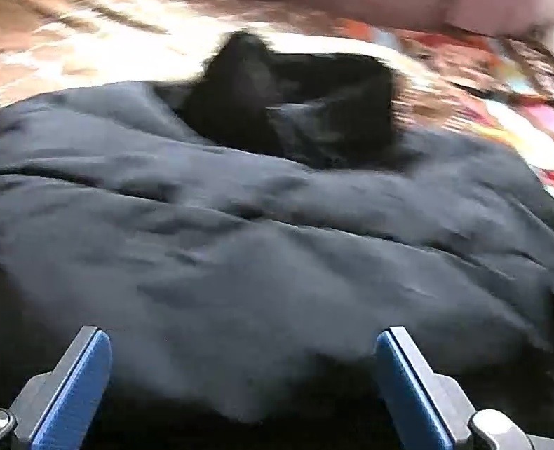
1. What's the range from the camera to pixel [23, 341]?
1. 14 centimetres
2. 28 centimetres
1.
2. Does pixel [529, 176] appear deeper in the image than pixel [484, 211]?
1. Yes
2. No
1.
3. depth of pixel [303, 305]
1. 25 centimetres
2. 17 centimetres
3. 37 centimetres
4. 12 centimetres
2.
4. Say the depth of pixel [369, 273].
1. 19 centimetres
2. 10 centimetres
1.
